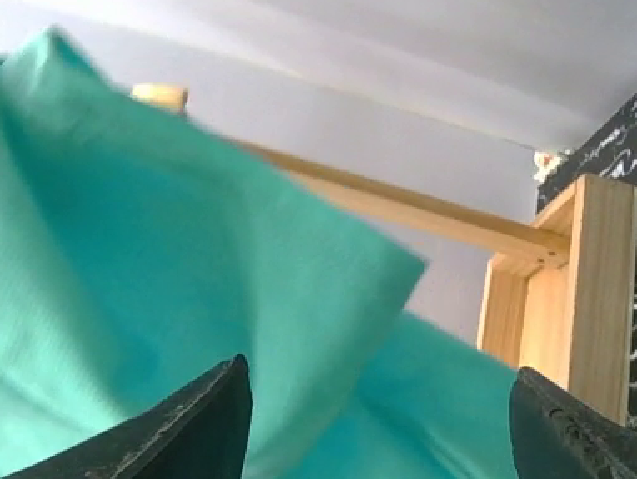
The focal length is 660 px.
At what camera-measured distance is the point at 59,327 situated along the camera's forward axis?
16.0 cm

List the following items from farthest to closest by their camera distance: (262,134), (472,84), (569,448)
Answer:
(262,134), (472,84), (569,448)

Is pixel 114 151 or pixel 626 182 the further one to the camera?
pixel 626 182

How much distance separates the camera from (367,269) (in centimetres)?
18.2

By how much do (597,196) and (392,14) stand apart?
0.274 meters

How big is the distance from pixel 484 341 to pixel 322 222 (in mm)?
572

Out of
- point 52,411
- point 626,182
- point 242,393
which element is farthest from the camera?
point 626,182

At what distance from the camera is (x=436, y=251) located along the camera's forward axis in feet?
2.635

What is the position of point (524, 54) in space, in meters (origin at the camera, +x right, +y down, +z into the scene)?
(0.211, -0.189, 0.668)

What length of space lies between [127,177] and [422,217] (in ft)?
1.499

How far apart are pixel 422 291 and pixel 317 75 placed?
28.9 cm

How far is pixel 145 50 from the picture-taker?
0.814 metres

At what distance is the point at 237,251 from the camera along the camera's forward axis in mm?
191

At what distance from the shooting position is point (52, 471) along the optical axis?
0.288ft

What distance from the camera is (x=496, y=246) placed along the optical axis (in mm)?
641

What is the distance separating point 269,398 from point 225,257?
4.2 centimetres

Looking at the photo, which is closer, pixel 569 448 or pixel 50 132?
pixel 569 448

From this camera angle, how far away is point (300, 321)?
18.5 centimetres

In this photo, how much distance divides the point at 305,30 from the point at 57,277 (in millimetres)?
613

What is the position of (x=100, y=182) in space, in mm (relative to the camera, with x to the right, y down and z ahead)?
(-59, -15, 187)

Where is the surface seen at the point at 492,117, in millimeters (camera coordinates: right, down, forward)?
(214, -149, 801)

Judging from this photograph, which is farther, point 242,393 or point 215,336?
point 215,336

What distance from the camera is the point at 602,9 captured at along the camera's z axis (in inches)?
22.69
